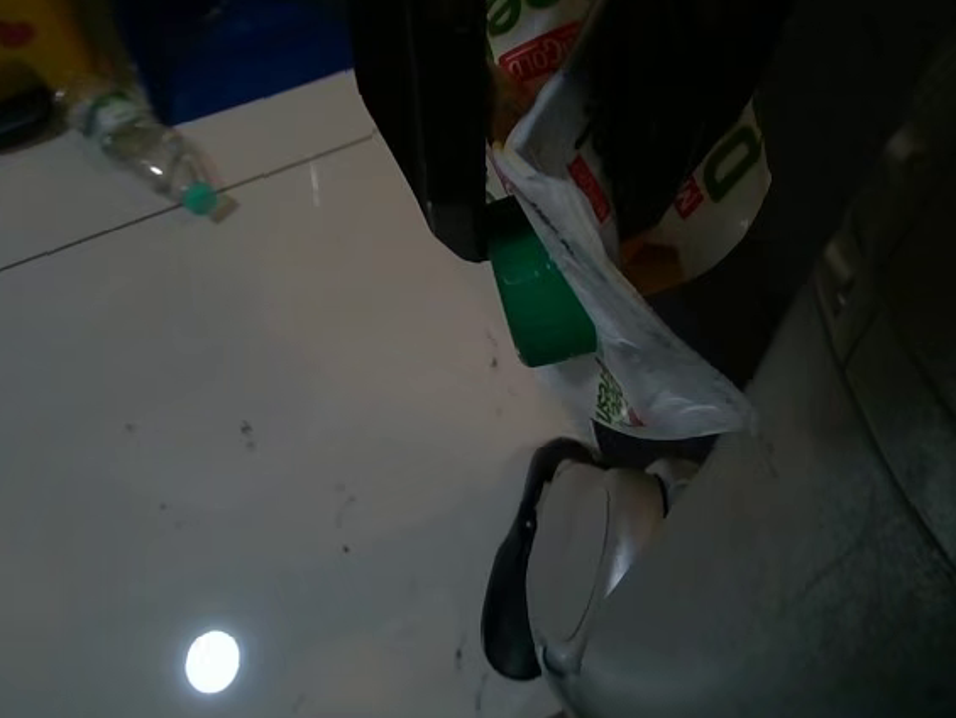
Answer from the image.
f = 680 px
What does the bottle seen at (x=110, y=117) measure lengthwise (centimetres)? 19.6 cm.
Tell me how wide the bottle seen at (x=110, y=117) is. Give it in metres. 0.057 m.
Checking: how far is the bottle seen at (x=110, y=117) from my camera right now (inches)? 25.8 in.
